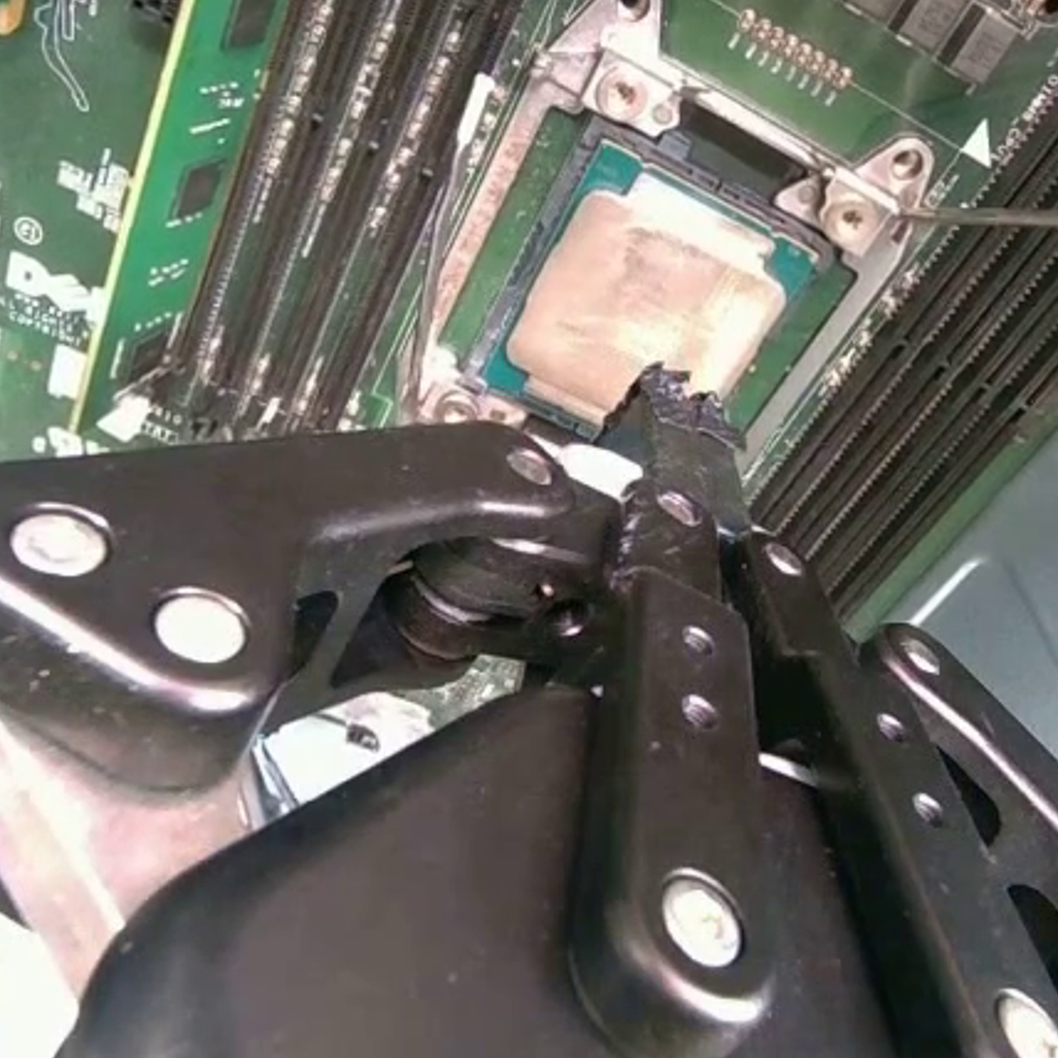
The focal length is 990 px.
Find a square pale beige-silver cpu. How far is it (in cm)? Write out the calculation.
Position in the image: (656, 280)
Edge pixels: (591, 421), (707, 206)
Apparent size = √((707 - 591)² + (421 - 206)²) = 244 px
Real size ≈ 4.8 cm
Distance from the camera = focal length × real size / apparent size = 990 × 4.8 / 244 = 19.5 cm
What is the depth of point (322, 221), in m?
0.18
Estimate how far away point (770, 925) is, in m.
0.06
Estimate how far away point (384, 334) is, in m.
0.19
